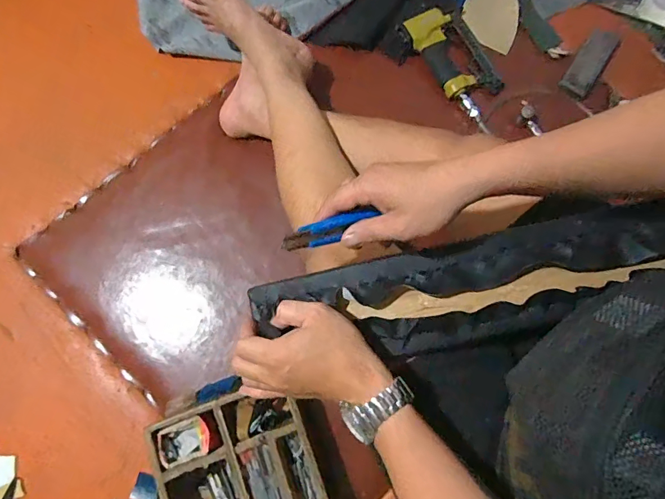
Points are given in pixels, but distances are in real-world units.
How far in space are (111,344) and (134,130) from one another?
387 mm

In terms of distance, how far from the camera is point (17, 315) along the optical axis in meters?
0.718

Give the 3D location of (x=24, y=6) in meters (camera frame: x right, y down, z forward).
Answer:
(-0.621, -0.490, 0.857)

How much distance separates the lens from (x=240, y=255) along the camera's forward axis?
0.755 m

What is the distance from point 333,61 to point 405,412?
0.661 meters

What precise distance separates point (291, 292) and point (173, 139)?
491 millimetres

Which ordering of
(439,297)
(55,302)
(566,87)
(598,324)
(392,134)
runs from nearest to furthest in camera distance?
1. (598,324)
2. (439,297)
3. (392,134)
4. (55,302)
5. (566,87)

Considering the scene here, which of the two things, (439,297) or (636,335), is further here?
(439,297)

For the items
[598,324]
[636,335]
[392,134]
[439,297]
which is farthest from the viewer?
[392,134]

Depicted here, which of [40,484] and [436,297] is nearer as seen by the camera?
[436,297]

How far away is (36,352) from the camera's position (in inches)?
27.87

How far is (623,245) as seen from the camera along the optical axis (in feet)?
1.452

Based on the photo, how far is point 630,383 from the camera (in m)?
0.292

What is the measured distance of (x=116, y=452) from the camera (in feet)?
2.214

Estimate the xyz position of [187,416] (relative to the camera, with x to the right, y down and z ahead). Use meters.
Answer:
(-0.211, 0.242, 0.613)

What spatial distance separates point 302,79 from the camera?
716mm

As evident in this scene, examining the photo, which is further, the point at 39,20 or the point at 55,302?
the point at 39,20

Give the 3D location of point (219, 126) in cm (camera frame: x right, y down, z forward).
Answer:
(-21.0, -22.7, 79.1)

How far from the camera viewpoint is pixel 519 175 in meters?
0.366

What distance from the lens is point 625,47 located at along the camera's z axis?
838 mm

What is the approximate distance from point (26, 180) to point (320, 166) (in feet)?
1.914

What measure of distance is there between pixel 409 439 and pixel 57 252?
69.2cm

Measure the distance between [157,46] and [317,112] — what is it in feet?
1.270
